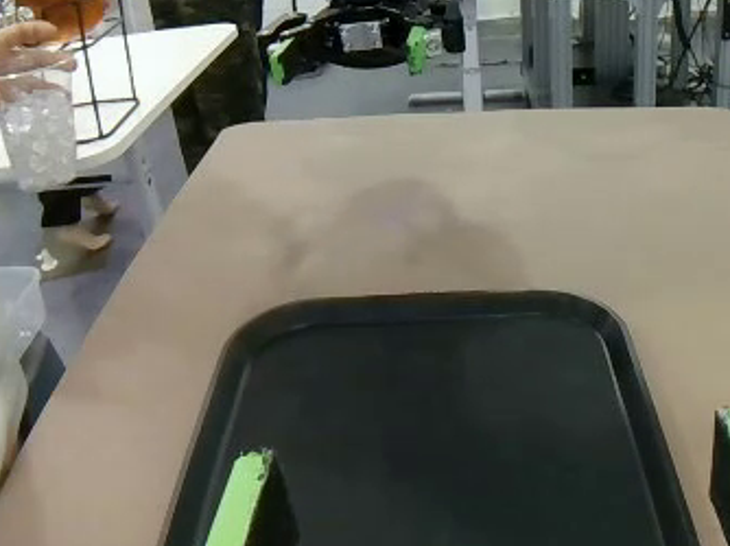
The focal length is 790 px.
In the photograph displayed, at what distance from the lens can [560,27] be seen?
7.701 feet

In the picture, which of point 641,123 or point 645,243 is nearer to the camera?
point 645,243

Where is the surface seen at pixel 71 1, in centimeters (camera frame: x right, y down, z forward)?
(-34.4, -29.8, 83.0)

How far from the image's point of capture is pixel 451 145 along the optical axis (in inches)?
31.61

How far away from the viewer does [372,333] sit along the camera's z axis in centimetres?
54.9

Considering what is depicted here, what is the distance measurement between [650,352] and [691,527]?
6.38 inches

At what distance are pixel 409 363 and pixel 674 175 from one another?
13.83 inches

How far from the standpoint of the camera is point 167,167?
253.7 centimetres

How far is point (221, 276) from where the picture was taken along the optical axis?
0.635m

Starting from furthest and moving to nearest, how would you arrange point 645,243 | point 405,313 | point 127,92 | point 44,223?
point 44,223
point 127,92
point 645,243
point 405,313

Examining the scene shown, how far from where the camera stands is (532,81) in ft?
9.162

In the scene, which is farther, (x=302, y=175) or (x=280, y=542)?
(x=302, y=175)

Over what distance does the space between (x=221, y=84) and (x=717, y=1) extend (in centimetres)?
150.9

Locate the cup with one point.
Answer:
(38,121)

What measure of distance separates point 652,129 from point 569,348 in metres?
0.392

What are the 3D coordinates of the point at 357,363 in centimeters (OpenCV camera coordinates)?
(-0.6, 6.0, 52.1)

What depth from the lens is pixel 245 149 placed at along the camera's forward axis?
849 millimetres

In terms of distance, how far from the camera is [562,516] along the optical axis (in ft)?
1.288
